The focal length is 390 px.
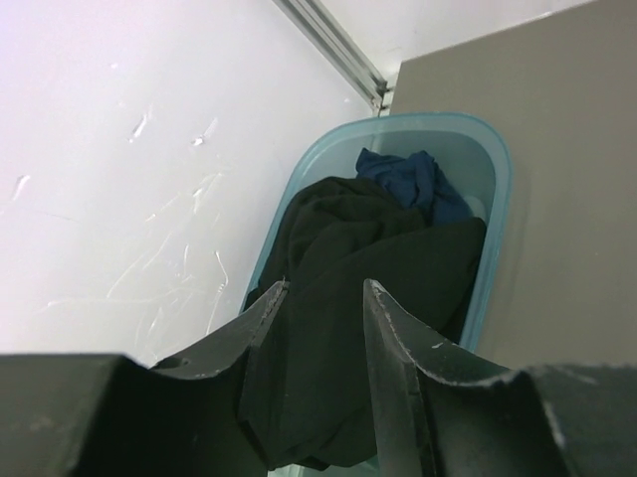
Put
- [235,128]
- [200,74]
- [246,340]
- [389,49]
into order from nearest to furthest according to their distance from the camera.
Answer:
[246,340]
[200,74]
[235,128]
[389,49]

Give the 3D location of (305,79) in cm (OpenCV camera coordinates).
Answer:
(-2.3, -19.9, 48.4)

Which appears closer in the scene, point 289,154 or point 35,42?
point 35,42

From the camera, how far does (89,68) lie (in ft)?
1.01

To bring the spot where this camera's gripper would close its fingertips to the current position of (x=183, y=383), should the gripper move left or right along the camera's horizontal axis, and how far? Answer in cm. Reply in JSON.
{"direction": "left", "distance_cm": 1.7}

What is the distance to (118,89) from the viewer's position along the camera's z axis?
1.064 feet

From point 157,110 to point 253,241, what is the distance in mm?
163

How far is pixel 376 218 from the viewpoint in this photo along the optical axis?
1.209 ft

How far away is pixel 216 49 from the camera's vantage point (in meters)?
0.39

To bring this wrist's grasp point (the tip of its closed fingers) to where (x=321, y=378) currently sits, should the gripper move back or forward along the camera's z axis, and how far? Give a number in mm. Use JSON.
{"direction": "forward", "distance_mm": 153}

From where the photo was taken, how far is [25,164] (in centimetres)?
28.0

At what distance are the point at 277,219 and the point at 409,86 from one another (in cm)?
25.0

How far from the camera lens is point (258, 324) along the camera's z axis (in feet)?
0.32

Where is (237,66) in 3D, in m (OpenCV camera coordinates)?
(-0.091, -0.184, 0.410)

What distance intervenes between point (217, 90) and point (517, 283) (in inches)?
13.38

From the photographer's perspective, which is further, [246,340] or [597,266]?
[597,266]

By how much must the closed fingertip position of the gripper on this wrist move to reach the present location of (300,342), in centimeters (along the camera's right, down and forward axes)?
(-2.0, 6.5, 16.7)

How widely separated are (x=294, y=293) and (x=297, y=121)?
0.24 meters

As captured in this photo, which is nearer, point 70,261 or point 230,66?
point 70,261

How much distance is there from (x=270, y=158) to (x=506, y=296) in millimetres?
285

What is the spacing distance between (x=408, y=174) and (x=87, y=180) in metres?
0.29

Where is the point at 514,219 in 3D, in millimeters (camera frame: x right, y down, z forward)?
(176, -19, 358)

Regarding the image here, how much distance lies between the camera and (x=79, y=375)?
0.111 feet

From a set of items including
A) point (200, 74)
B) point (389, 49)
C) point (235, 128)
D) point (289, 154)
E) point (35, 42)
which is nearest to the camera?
point (35, 42)

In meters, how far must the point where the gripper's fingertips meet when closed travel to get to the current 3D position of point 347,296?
0.16

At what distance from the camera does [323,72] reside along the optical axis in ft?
1.67

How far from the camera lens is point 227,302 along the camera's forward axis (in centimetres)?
41.2
